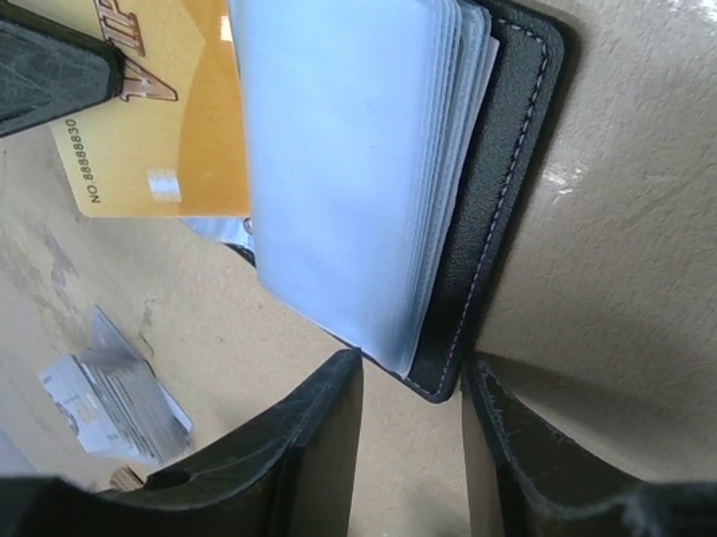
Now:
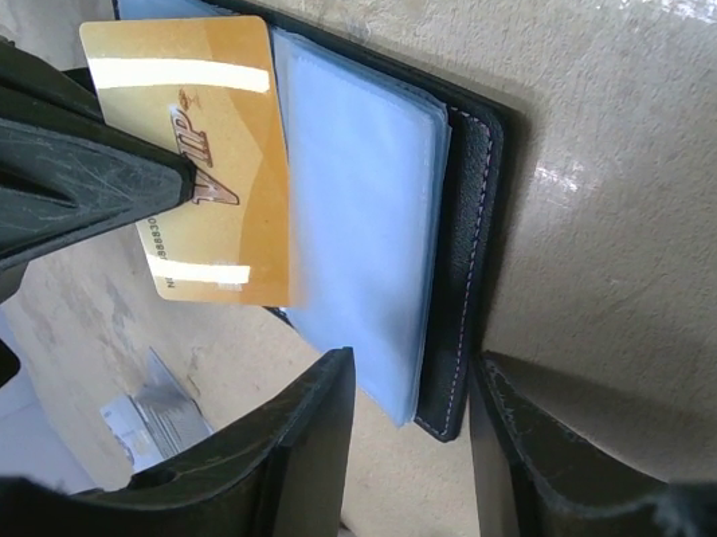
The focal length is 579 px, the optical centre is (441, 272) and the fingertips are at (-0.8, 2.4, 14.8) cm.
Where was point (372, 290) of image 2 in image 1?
[358, 227]
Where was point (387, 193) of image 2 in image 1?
[380, 102]
